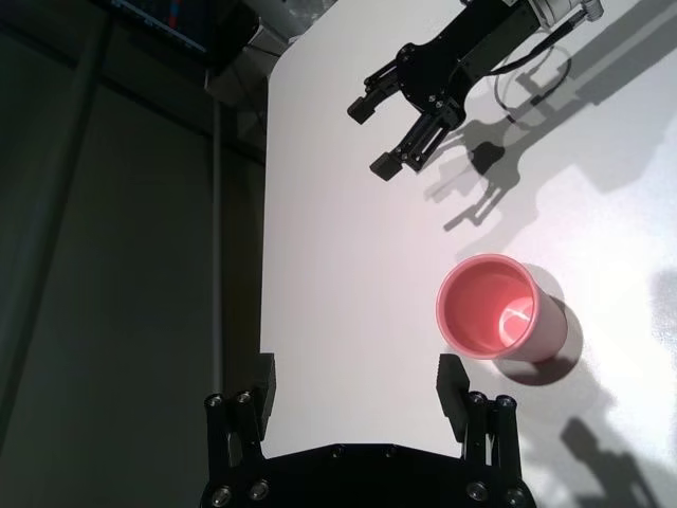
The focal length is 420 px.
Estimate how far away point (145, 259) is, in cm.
103.4
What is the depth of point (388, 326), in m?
0.409
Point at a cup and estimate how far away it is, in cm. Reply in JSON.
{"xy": [497, 323], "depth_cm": 32.7}
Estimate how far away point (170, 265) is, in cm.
108.4
